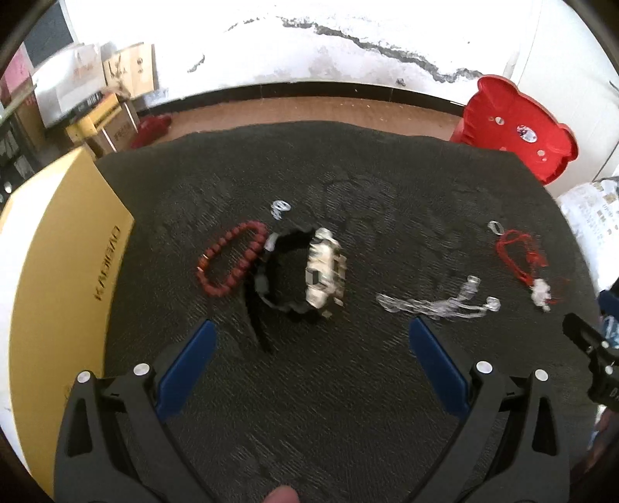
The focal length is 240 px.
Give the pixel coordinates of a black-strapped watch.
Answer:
(305, 273)

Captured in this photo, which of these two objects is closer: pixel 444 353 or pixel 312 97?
pixel 444 353

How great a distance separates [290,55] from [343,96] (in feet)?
1.368

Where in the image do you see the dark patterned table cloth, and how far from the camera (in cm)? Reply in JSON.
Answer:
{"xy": [309, 386], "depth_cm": 14.3}

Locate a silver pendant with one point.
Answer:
(540, 293)

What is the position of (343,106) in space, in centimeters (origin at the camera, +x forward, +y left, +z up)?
(116.2, -18.9, 82.3)

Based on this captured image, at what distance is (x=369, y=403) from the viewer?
137 millimetres

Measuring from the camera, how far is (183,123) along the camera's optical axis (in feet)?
3.649

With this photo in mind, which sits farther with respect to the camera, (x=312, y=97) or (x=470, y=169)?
(x=312, y=97)

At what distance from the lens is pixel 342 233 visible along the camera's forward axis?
8.01 inches

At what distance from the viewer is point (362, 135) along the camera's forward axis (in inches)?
11.04

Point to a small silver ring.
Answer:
(281, 207)

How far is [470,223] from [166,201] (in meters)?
0.332

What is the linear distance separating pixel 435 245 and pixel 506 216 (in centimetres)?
14.1

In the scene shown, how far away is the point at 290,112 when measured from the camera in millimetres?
1118

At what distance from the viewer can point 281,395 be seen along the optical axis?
140mm

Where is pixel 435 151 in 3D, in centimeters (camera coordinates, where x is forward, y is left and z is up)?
(27.4, -17.2, 13.7)

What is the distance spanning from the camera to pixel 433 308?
6.71 inches

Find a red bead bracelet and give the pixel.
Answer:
(231, 259)

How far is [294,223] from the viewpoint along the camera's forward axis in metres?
0.208

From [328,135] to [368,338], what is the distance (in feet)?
0.789

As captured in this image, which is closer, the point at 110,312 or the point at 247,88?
the point at 110,312

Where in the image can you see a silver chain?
[436,304]
